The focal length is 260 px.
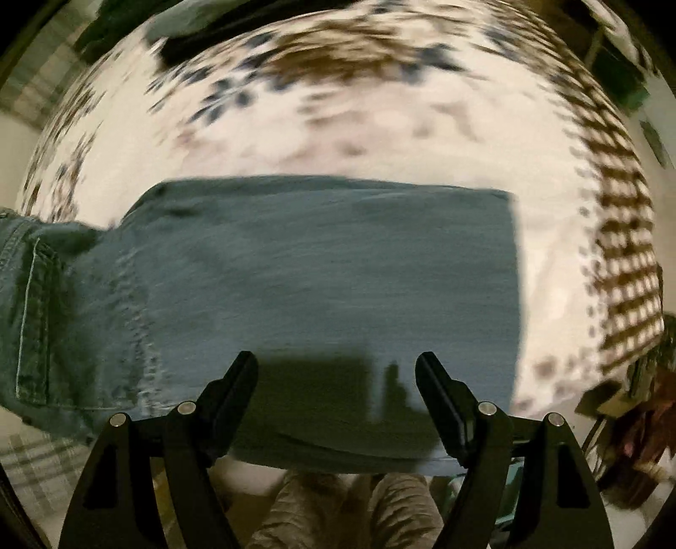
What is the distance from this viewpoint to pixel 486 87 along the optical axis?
101 millimetres

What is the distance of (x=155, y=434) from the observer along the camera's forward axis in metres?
0.052

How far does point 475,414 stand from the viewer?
62 millimetres

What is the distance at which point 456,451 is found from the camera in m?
0.058

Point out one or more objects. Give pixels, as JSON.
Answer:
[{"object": "patterned bedspread", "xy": [338, 126]}]

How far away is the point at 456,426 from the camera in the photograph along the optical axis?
2.42 inches

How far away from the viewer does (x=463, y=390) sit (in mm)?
73
